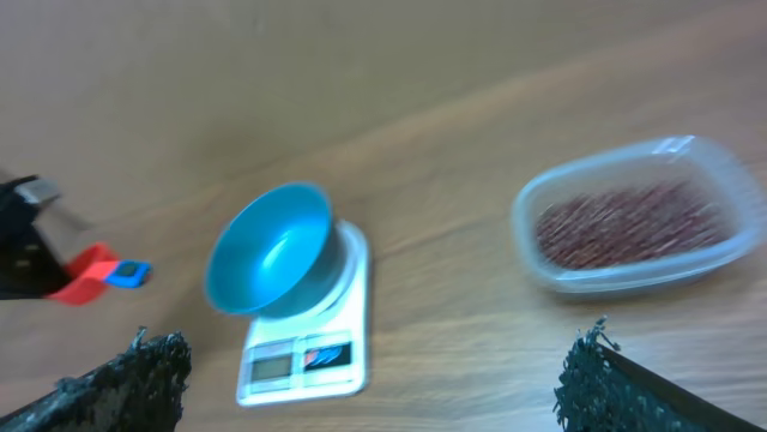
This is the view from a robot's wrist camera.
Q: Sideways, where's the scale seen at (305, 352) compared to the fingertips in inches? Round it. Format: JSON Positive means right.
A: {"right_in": -3}
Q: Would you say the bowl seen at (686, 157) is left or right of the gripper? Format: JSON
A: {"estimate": "right"}
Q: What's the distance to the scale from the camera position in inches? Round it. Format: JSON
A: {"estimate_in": 17}
